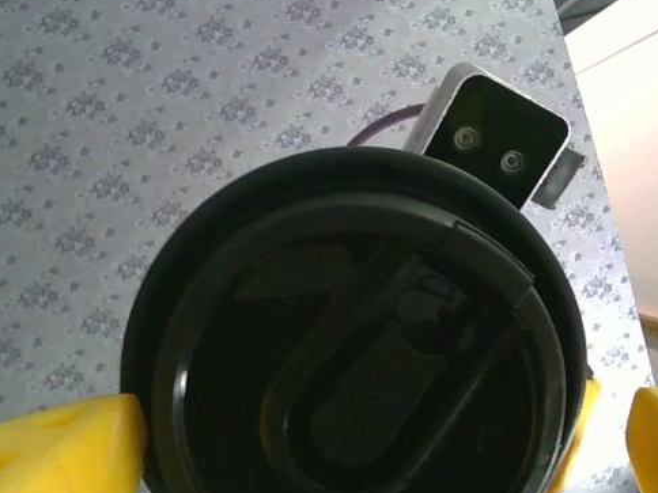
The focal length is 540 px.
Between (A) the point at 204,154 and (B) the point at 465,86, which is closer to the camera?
(B) the point at 465,86

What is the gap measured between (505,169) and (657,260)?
2.455 meters

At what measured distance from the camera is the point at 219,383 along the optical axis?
3.63 inches

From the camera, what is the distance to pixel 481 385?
92mm

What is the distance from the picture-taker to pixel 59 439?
3.10 inches

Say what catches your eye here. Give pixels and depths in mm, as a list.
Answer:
- held lid [369, 395]: 91 mm

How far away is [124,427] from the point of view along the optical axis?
0.092 m

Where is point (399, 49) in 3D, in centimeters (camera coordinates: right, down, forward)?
(10.4, -29.2, 77.0)

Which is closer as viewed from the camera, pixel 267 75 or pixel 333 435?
pixel 333 435

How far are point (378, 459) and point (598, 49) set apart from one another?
2.712 m

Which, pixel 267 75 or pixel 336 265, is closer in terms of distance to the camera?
pixel 336 265

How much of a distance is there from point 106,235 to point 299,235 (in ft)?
2.388

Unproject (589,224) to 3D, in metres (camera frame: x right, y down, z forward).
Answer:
(0.403, -0.033, 0.792)

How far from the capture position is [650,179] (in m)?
2.142

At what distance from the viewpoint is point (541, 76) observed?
30.91 inches

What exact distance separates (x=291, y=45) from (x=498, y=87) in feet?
2.131

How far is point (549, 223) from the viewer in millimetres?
788

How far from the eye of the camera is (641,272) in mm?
2346
